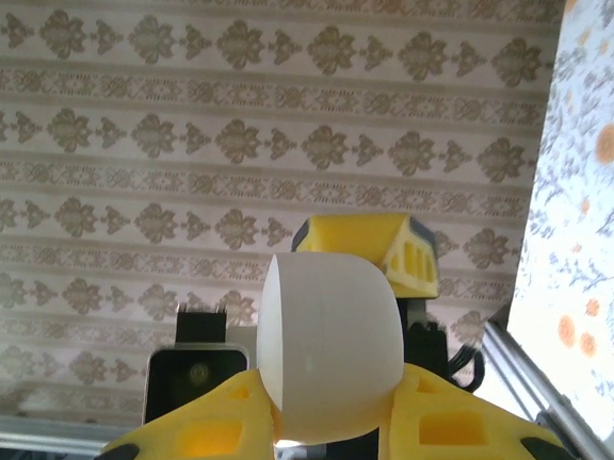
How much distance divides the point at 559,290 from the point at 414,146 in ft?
0.951

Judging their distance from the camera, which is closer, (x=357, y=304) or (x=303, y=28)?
(x=357, y=304)

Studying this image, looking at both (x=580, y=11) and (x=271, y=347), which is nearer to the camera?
(x=271, y=347)

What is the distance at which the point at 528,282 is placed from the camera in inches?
21.43

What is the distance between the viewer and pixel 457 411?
70 mm

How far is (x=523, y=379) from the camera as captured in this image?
0.532m

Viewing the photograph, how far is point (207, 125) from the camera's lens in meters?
0.657

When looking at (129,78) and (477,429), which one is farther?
(129,78)

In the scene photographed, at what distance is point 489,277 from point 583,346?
0.260m

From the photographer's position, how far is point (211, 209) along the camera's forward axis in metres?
0.686

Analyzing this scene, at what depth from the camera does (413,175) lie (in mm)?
645

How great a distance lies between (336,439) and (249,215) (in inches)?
24.12

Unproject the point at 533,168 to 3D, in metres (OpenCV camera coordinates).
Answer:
(0.349, -0.094, 0.626)

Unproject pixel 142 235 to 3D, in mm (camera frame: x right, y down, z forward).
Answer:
(-275, 10, 706)

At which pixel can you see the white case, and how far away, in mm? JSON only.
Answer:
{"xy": [324, 347], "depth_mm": 80}

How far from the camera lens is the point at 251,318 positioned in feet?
2.371

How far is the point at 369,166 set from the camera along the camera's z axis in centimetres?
64.9

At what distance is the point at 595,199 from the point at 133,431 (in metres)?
0.477
